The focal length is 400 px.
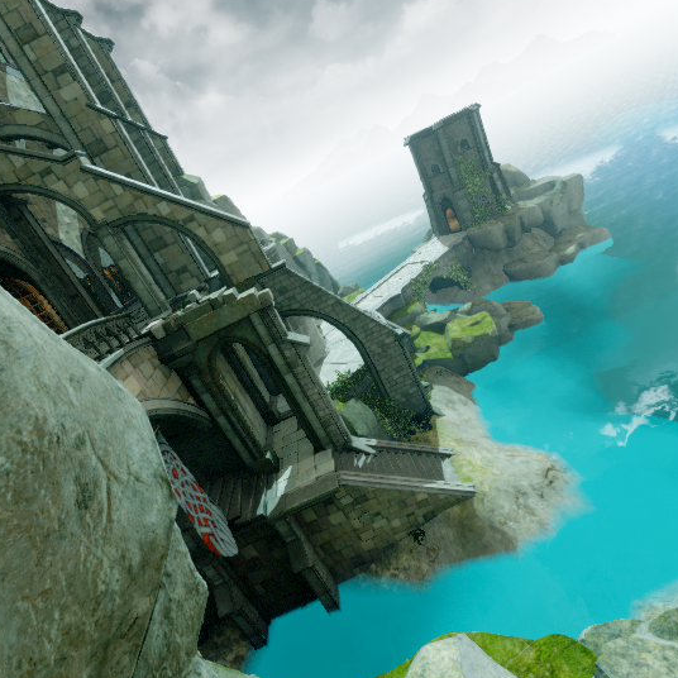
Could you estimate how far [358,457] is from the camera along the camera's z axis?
18.3 m

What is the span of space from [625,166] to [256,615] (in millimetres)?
90060

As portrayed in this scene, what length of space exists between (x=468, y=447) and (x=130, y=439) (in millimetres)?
20820

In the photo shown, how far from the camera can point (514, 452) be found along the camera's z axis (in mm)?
19998

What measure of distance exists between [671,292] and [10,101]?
165 feet

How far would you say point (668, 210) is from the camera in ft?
173

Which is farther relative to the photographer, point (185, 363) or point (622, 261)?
point (622, 261)

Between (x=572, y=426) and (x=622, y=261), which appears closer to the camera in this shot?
(x=572, y=426)

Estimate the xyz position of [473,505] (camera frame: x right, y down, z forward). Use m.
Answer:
(5.56, 6.88, 17.16)

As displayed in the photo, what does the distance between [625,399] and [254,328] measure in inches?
996

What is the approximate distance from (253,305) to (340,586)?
42.1ft

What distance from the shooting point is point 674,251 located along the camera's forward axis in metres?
45.8

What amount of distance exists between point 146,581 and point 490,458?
20421 millimetres

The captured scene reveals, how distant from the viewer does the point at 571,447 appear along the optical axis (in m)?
19.4

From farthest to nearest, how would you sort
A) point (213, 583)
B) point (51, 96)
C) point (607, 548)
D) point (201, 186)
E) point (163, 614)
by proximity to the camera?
point (201, 186)
point (51, 96)
point (213, 583)
point (607, 548)
point (163, 614)

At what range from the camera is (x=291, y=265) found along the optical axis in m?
35.3

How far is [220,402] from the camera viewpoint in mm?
16828

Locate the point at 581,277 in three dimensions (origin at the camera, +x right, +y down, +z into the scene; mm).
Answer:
(21211, -5432, 35877)

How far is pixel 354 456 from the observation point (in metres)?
18.2

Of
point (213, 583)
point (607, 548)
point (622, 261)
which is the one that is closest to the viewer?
point (607, 548)

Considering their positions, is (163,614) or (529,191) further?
(529,191)

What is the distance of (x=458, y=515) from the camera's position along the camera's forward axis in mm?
17162

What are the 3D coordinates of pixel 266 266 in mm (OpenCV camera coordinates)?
(-3463, -3459, 18963)
